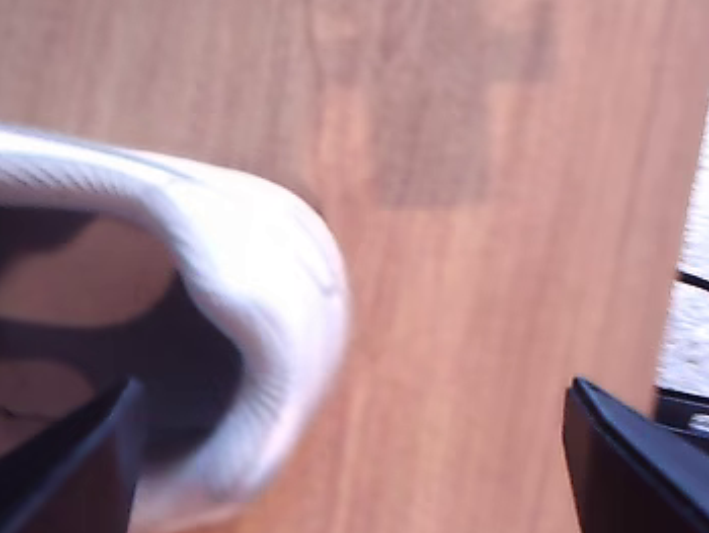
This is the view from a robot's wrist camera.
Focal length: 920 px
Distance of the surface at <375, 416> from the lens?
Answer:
25.5 centimeters.
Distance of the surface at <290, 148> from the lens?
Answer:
25.1 centimeters.
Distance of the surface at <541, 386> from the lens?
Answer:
25.8 centimeters.
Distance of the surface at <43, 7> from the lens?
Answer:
24.5 centimeters.
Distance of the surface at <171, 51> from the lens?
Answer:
24.7 centimeters.
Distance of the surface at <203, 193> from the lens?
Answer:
17.8 centimeters.
